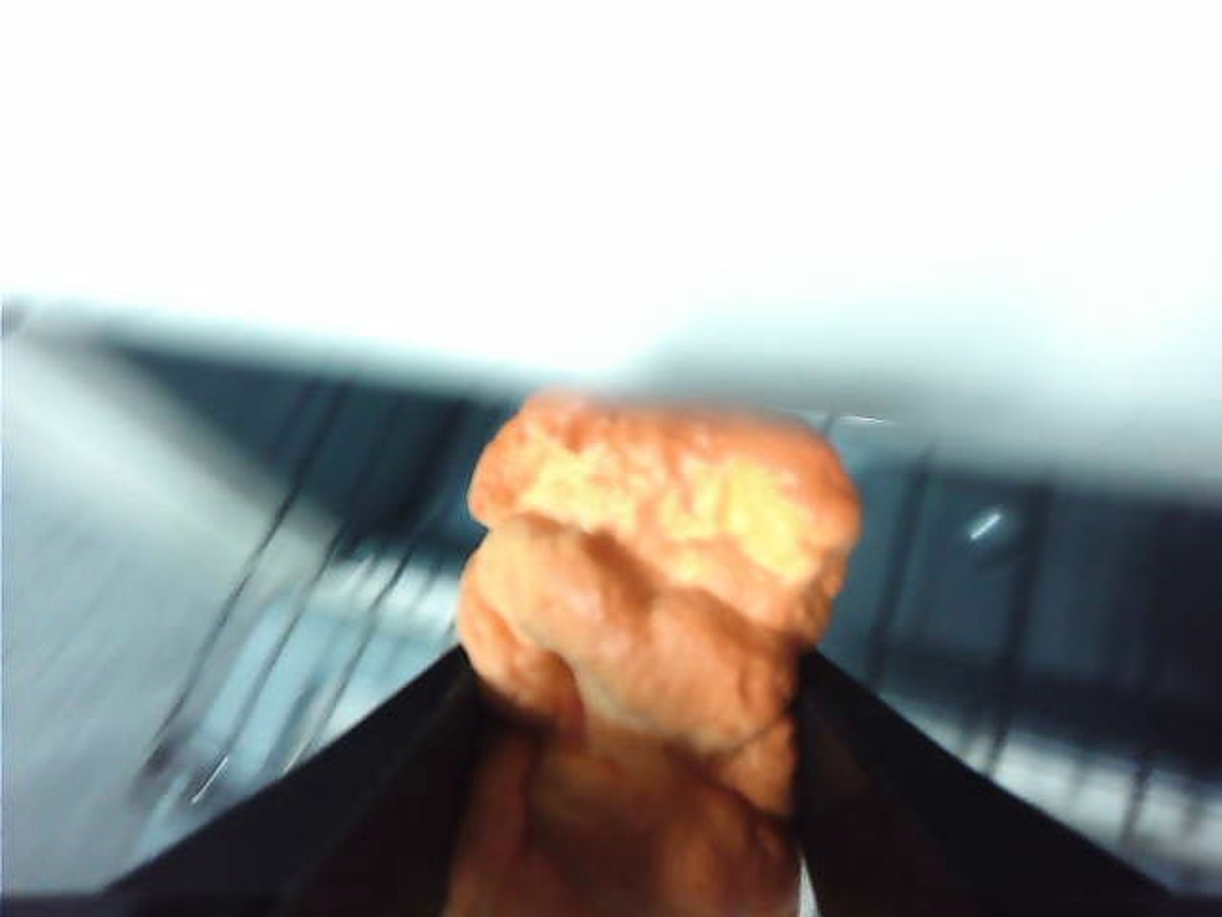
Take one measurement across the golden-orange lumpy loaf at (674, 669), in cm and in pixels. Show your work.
Actual size ≈ 3.9 cm
Edge pixels: (466, 649), (795, 681)
Size in pixels = √((795 - 466)² + (681 - 649)²) = 331 px
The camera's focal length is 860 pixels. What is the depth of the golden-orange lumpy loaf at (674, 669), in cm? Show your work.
Distance = focal length · actual size / size in pixels = 860 · 3.9 / 331 = 10.1 cm
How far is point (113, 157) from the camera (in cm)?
15.2
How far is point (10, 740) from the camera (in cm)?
32.2
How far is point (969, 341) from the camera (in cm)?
13.2
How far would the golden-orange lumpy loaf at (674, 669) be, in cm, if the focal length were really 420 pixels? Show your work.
Distance = focal length · actual size / size in pixels = 420 · 3.9 / 331 = 4.9 cm
